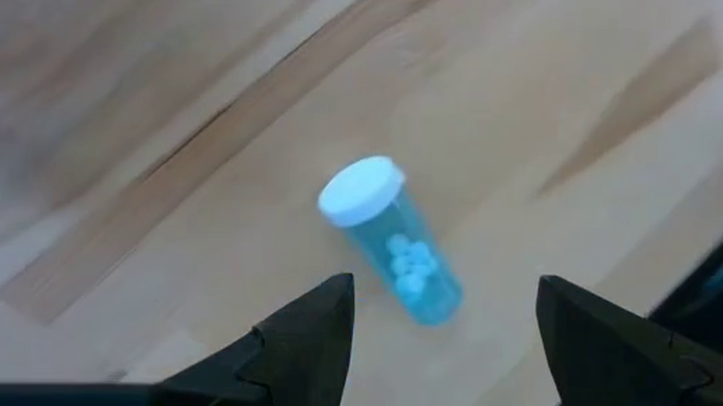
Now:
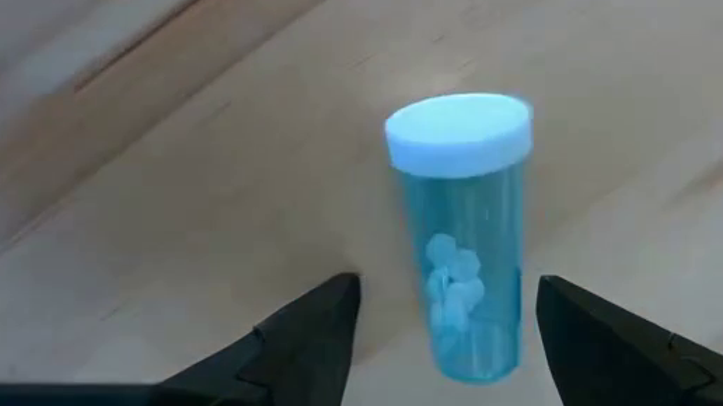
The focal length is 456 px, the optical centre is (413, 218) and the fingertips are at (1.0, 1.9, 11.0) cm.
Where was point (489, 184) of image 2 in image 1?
[388, 209]
